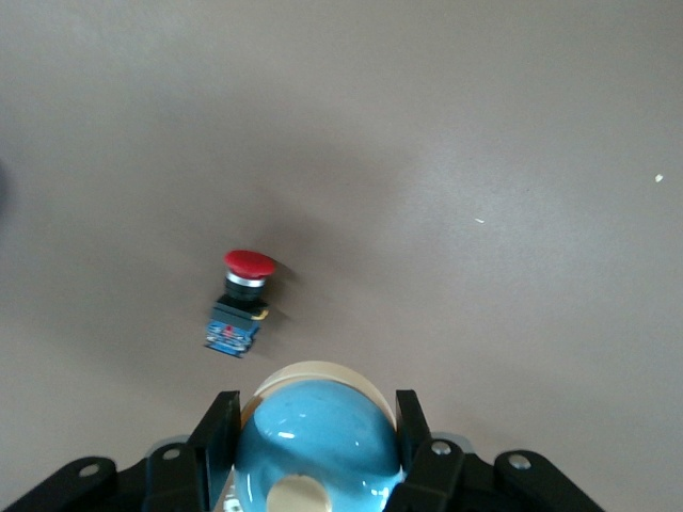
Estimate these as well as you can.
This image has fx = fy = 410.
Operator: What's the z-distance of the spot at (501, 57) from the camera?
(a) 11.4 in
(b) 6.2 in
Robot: a
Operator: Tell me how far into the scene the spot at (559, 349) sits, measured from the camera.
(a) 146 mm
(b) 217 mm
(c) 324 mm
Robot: c
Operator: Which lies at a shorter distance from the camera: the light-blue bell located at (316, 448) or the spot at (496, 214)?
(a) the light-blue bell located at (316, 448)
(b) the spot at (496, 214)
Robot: a
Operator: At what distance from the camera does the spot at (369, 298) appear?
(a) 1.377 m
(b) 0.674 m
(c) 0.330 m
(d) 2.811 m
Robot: c
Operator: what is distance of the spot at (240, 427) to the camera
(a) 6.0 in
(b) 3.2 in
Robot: a
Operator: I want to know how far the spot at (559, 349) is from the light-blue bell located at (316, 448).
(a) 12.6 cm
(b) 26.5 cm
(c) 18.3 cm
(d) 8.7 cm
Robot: b
